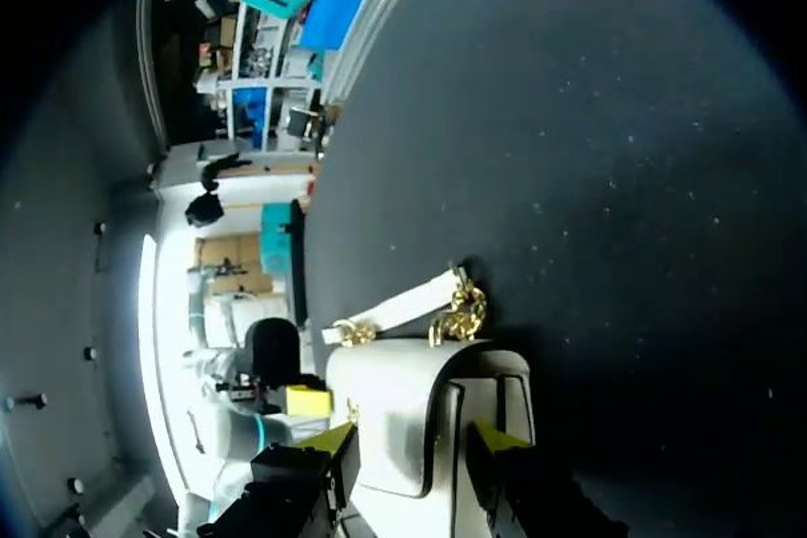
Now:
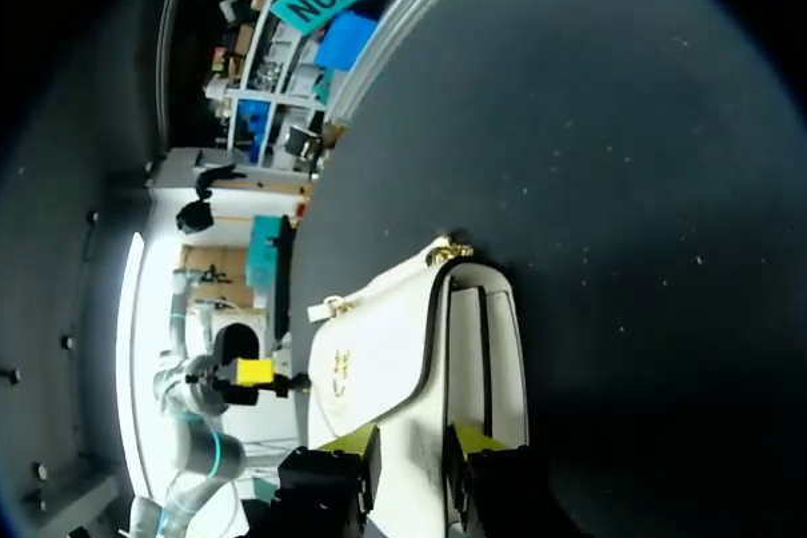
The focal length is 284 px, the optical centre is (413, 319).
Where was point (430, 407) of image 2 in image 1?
[448, 505]
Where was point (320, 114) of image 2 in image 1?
[318, 93]
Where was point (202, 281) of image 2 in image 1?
[217, 276]
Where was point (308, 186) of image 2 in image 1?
[316, 165]
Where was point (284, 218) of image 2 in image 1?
[294, 202]
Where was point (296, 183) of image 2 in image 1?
[304, 162]
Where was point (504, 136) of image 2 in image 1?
[536, 144]
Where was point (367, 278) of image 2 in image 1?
[378, 295]
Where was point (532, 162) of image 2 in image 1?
[579, 191]
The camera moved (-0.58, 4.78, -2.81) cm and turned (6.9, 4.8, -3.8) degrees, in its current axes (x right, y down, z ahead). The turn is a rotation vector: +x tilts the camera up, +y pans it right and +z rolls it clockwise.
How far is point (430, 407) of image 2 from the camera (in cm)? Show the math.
In image 1: (448, 505)
Lens distortion: too large to triangulate
Depth by eye ~ 11.2 cm
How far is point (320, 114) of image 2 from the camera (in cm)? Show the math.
In image 1: (318, 93)
Lens distortion: too large to triangulate
Depth by eye ~ 227.5 cm
